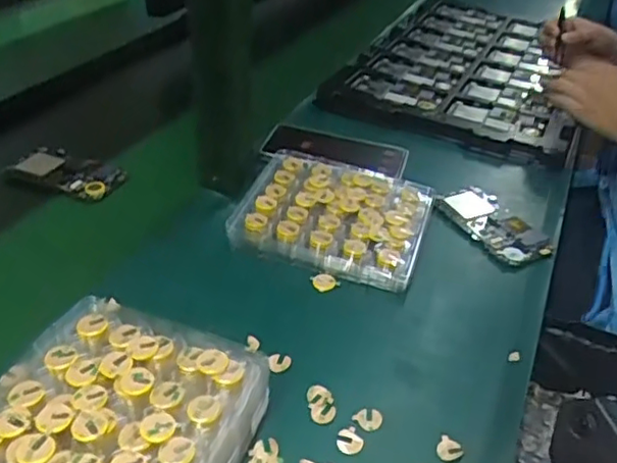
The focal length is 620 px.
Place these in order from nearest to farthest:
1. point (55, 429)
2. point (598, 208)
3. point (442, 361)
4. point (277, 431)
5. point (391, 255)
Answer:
point (55, 429)
point (277, 431)
point (442, 361)
point (391, 255)
point (598, 208)

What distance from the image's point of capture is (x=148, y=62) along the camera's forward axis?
2.190 ft

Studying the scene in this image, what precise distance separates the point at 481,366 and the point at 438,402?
0.06m

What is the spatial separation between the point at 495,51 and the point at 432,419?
0.76 meters

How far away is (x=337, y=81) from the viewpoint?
0.84 meters

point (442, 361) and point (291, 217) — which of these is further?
point (291, 217)

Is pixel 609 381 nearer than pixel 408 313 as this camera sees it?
No

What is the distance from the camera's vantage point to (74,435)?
0.35 m

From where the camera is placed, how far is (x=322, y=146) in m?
0.73

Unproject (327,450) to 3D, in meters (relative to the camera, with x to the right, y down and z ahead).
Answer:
(0.013, 0.147, 0.415)

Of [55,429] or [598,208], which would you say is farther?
[598,208]

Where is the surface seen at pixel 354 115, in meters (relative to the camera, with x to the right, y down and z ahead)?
(0.060, -0.152, 0.816)

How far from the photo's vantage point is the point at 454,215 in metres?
0.64

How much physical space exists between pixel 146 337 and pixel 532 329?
31.0 centimetres

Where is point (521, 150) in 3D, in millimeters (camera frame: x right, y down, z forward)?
(259, -99, 755)

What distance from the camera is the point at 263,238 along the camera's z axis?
56.0cm

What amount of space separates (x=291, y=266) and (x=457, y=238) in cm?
17.1

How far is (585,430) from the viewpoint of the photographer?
0.25 meters

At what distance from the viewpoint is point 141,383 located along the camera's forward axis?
0.38 metres

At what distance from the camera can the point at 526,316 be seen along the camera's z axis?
52.7 cm

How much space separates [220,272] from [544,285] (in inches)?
11.53

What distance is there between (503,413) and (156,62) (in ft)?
1.57

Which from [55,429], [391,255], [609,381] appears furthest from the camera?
[609,381]
